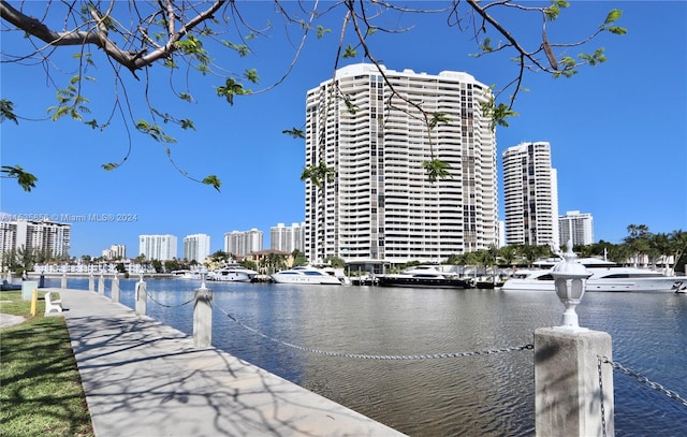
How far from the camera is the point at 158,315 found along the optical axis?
20.6m

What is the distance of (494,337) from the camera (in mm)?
16297

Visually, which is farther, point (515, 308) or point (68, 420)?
point (515, 308)

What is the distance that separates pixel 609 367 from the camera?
2887 millimetres

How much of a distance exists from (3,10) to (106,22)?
99 cm

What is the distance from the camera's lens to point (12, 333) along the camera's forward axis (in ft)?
32.2

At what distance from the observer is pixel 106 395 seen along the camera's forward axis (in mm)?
5281

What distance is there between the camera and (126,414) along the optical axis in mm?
4613

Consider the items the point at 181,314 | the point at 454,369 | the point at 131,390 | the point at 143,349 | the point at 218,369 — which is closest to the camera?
the point at 131,390

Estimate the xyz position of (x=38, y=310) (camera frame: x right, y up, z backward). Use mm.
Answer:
(-10534, -3184, -14781)

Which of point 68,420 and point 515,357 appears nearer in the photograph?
point 68,420

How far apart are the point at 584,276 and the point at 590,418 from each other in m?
0.96

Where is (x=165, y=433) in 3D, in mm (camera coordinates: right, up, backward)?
(-1707, -2063, -4117)

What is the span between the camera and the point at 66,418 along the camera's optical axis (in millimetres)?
4555

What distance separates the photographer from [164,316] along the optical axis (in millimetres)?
20312

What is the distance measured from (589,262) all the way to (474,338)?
52830mm

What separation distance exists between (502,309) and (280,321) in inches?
668

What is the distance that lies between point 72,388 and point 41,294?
814 inches

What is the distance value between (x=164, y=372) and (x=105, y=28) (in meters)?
4.81

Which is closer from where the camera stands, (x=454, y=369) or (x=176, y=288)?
(x=454, y=369)

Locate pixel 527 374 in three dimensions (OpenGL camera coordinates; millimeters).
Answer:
(4296, -3632, -10000)

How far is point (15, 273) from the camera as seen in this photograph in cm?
7788

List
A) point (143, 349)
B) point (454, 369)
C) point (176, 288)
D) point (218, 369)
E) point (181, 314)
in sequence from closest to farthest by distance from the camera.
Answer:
point (218, 369) < point (143, 349) < point (454, 369) < point (181, 314) < point (176, 288)
